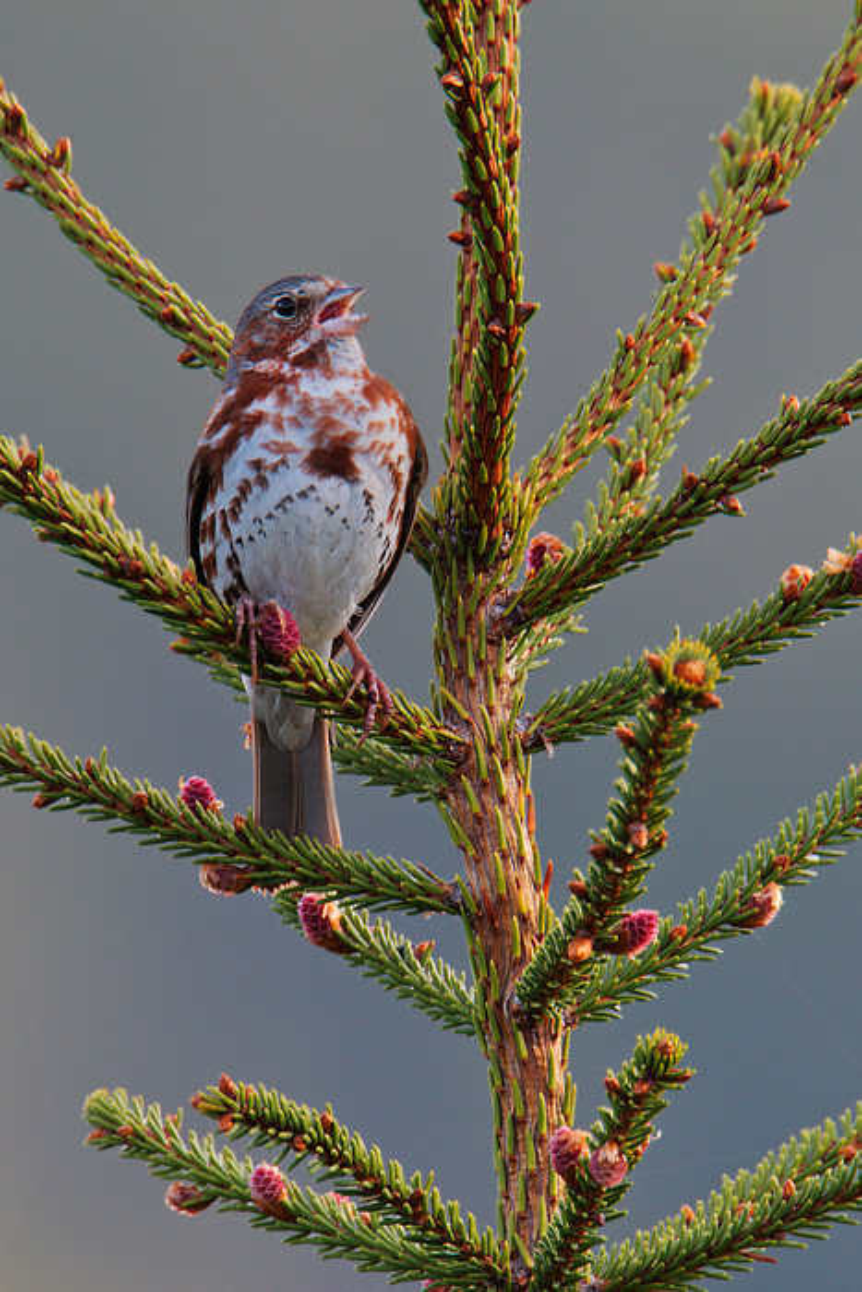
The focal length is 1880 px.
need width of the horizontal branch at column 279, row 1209 16 millimetres
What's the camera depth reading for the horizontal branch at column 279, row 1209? 530 millimetres
